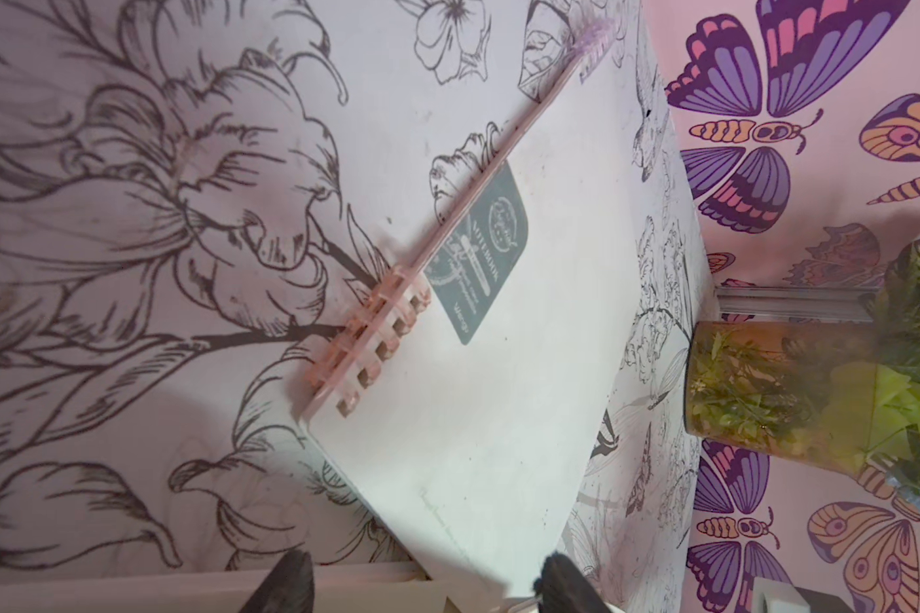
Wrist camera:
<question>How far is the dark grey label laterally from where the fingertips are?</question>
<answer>right by 1.6 cm</answer>
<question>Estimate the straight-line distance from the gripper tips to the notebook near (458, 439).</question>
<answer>6.6 cm</answer>
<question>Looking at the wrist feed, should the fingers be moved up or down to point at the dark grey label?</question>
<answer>up</answer>
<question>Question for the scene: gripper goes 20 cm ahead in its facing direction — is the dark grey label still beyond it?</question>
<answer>nope</answer>
